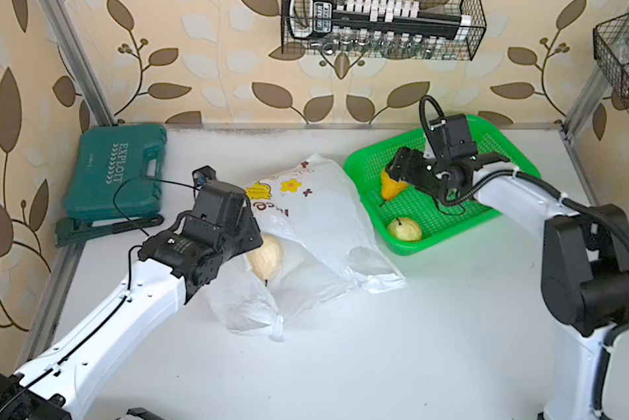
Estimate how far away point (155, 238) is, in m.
0.594
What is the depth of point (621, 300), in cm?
55.2
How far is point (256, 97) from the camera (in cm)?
120.8
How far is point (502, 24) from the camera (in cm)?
104.8
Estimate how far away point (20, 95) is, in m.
0.922
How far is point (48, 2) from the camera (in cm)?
98.2
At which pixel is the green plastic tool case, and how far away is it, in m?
(117, 174), 1.082 m
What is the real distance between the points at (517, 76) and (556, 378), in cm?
73.3
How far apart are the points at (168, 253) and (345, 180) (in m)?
0.453
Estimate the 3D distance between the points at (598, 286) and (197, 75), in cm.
92.4
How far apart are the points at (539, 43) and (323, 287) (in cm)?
72.4
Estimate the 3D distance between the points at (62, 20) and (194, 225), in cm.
66.5
